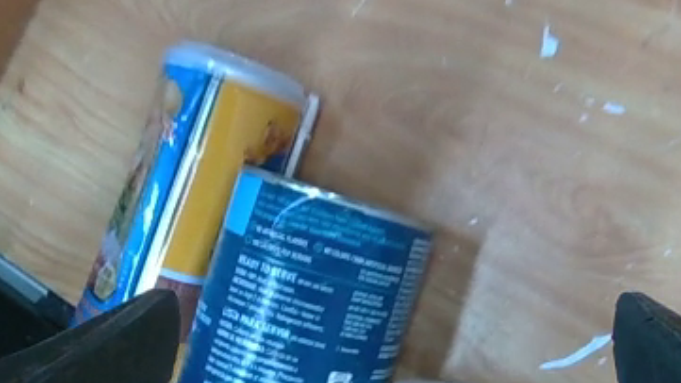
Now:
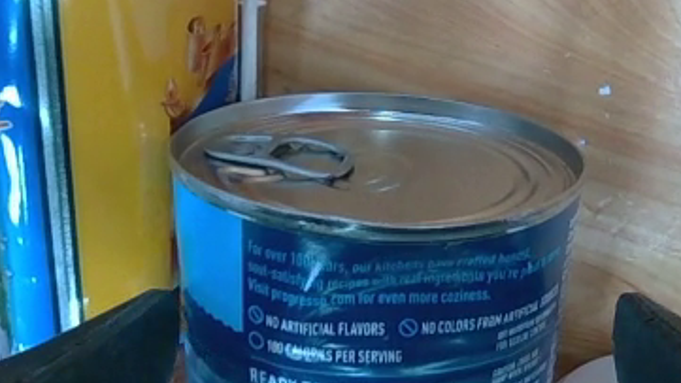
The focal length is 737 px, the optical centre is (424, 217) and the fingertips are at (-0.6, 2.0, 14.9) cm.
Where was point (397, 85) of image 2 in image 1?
[365, 198]
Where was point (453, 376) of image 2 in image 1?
[333, 283]
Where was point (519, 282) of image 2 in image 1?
[376, 245]
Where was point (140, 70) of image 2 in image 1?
[240, 132]
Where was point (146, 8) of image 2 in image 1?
[253, 106]
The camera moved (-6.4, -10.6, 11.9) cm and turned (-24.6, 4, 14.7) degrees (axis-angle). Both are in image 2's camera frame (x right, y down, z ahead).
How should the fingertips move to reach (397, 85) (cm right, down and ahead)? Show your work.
Match in image 1: (365, 198)
Lens distortion: small
Without the rotation = (365, 198) rotated by (24.6, -4, -14.7) degrees = (256, -116)
Disparity in y = -116 − 85 = -201 px
Pixels from centre = -116 − 217 = -333 px
Depth = (focal length × move down − pixels from centre × move ahead) / disparity = (737 × (-10.6) − (-333) × 11.9) / (-201) = (-7812.2 − (-3962.7)) / (-201) = -3849.5 / (-201) = 19.2 cm
Right of the camera = (x − centre x) × depth / focal length = (397 − 424) × 19.2 / 737 = -0.7 cm
Down from the camera = (y − centre y) × depth / focal length = (85 − 217) × 19.2 / 737 = -3.4 cm
Offset = (right, down, depth) − fingertips = (-0.7, -3.4, 19.2) − (-0.6, 2.0, 14.9) = (-0.1, -5.4, 4.3) cm
If I closed now, would that point be between the fingertips? no
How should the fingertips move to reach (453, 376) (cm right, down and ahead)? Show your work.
Match in image 1: (333, 283)
Lens distortion: small
Without the rotation = (333, 283) rotated by (24.6, -4, -14.7) degrees = (253, -11)
Disparity in y = -11 − 376 = -387 px
Pixels from centre = -11 − 217 = -228 px
Depth = (focal length × move down − pixels from centre × move ahead) / disparity = (737 × (-10.6) − (-228) × 11.9) / (-387) = (-7812.2 − (-2713.2)) / (-387) = -5099 / (-387) = 13.2 cm
Right of the camera = (x − centre x) × depth / focal length = (453 − 424) × 13.2 / 737 = 0.5 cm
Down from the camera = (y − centre y) × depth / focal length = (376 − 217) × 13.2 / 737 = 2.8 cm
Offset = (right, down, depth) − fingertips = (0.5, 2.8, 13.2) − (-0.6, 2.0, 14.9) = (1.1, 0.8, -1.7) cm
If I closed now, would that point be between the fingertips? yes
